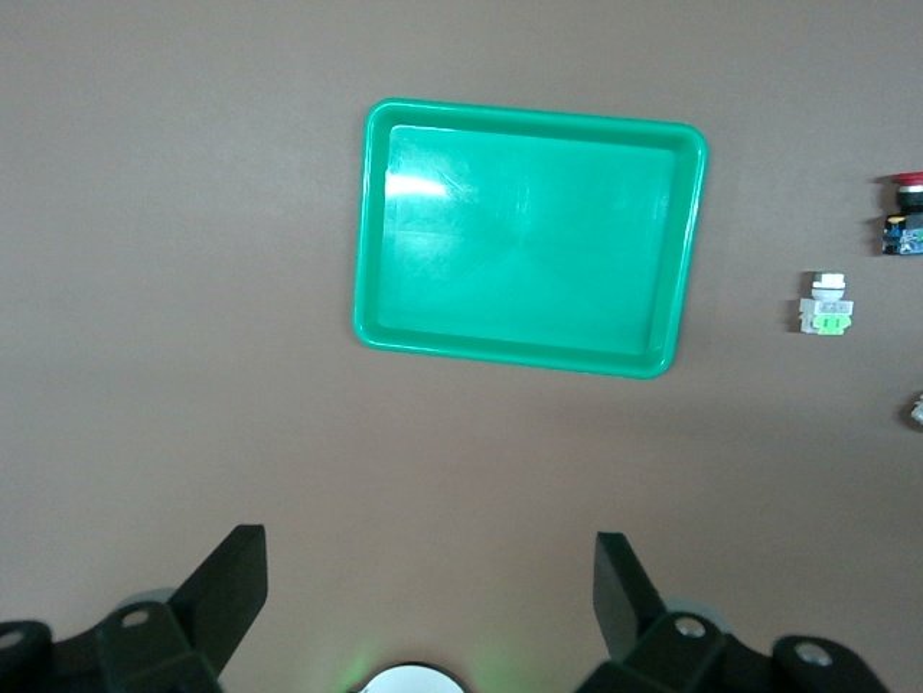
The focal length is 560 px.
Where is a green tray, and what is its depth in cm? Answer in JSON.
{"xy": [372, 217], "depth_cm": 58.4}
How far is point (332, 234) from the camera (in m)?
0.60
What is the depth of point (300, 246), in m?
0.61
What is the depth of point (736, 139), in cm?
55.4
